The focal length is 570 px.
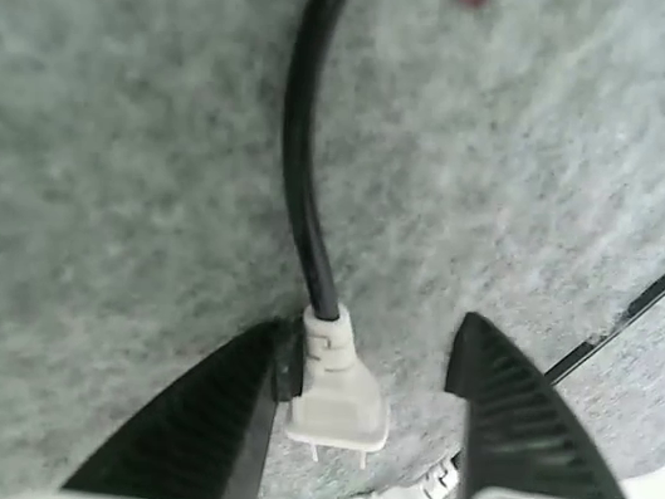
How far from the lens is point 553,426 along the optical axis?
0.318 feet

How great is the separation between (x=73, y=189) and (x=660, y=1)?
0.120 m

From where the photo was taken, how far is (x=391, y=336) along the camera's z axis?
18.0cm

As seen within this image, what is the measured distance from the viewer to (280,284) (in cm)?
13.5

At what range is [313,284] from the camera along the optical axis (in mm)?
126

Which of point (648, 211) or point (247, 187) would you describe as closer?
point (247, 187)

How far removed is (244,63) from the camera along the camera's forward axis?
0.087 m

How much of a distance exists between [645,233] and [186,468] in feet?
0.673

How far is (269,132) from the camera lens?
0.099 metres

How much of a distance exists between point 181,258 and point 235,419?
3.3cm

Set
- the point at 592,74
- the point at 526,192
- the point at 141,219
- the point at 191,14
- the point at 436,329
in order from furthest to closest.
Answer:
the point at 436,329 → the point at 526,192 → the point at 592,74 → the point at 141,219 → the point at 191,14

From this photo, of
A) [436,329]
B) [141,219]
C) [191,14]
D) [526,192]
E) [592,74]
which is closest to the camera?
[191,14]

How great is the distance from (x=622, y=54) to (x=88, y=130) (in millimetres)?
114

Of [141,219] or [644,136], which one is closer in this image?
[141,219]

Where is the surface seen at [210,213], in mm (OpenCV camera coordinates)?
(-23, -7, 107)

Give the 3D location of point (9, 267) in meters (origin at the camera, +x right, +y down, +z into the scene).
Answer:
(-0.053, 0.003, 0.094)

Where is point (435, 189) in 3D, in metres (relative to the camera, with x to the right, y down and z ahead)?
(0.024, -0.014, 0.131)

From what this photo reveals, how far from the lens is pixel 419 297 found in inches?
6.67

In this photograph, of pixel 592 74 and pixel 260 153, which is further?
pixel 592 74

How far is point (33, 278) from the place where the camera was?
0.098m

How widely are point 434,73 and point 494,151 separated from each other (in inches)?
1.40

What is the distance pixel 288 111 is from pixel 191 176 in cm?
2.0

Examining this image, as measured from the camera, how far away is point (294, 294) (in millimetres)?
141
